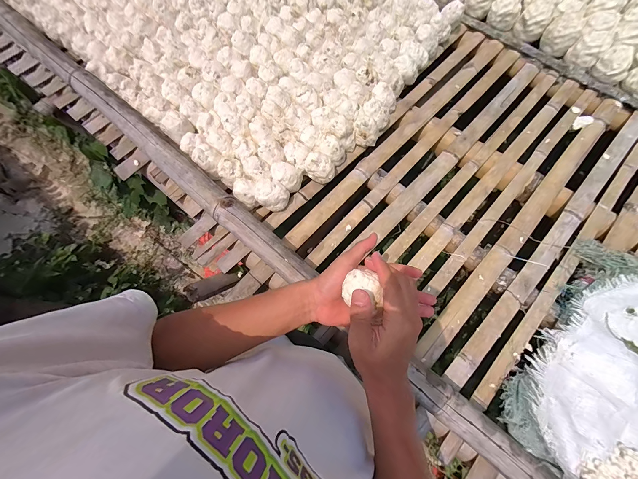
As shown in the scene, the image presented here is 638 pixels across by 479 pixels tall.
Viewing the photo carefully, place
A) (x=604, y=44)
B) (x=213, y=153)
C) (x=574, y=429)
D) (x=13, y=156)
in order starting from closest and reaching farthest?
(x=574, y=429) < (x=213, y=153) < (x=604, y=44) < (x=13, y=156)

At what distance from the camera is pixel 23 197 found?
4.997 ft

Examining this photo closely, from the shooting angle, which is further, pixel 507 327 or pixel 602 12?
pixel 602 12

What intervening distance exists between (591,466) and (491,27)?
1104 mm

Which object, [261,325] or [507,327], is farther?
[507,327]

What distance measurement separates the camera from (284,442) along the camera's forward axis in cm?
21.6

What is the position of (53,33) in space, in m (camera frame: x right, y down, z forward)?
(-0.742, -0.574, 0.799)

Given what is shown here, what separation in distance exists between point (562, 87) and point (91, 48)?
51.49 inches

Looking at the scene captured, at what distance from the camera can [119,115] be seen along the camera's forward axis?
0.672 metres

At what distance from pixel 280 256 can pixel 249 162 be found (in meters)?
0.254

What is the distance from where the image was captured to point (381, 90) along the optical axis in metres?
0.741

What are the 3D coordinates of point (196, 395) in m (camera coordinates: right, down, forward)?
(-0.087, 0.111, 0.204)

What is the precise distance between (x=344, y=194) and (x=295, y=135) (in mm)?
192

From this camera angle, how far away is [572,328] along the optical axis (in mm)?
551

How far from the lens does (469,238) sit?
0.662 meters

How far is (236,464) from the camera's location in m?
0.174

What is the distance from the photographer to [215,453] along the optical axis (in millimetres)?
172

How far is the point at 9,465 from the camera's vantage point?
0.134 meters

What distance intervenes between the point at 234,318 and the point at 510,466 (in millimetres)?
488

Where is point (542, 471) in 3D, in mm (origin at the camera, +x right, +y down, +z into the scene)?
(345, 359, 443)

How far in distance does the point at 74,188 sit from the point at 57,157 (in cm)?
26.2

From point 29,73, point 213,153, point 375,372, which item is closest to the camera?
point 375,372

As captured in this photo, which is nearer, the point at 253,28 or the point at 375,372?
the point at 375,372
